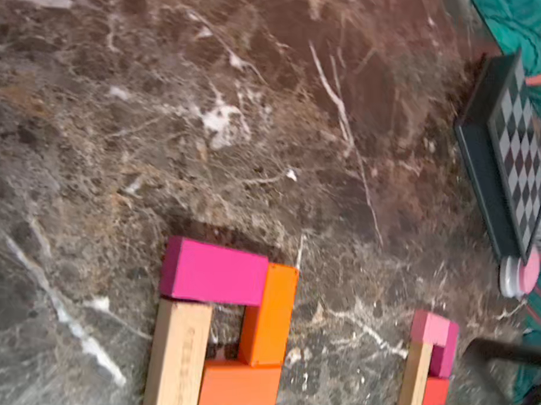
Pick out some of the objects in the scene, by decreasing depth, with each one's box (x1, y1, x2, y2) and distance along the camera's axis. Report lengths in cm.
- pink block: [411, 310, 451, 346], 40.9 cm
- wooden block: [239, 264, 300, 366], 24.6 cm
- pink block: [159, 236, 268, 306], 20.5 cm

